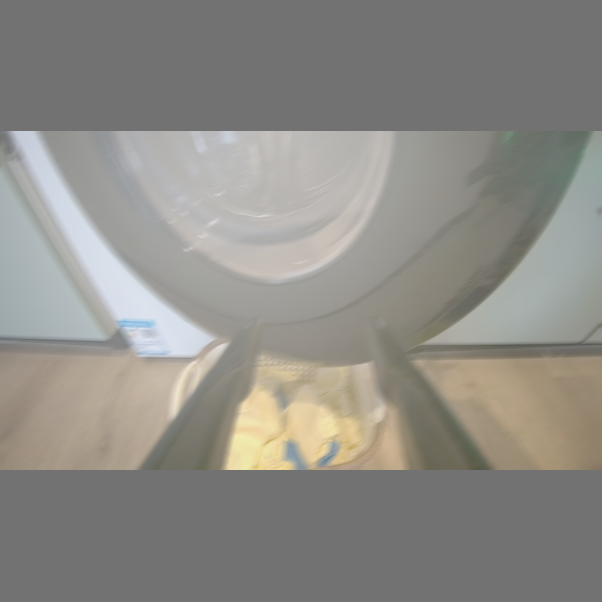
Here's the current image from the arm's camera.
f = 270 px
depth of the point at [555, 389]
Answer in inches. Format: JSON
{"value_in": 23.3}
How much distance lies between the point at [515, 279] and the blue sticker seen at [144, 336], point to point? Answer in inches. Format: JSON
{"value_in": 28.7}
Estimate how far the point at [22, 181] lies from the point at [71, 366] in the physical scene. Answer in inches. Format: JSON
{"value_in": 18.2}
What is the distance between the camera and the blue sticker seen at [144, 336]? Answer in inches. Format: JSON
{"value_in": 22.7}
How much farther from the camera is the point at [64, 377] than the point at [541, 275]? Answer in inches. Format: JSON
{"value_in": 7.3}
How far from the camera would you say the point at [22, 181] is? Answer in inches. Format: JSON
{"value_in": 13.9}
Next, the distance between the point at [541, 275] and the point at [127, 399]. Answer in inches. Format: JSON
{"value_in": 33.4}
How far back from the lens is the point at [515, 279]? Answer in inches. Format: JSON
{"value_in": 17.7}
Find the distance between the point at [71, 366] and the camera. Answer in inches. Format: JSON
{"value_in": 25.5}
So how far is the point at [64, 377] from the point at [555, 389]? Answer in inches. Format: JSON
{"value_in": 45.2}
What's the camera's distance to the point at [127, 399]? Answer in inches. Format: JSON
{"value_in": 23.2}
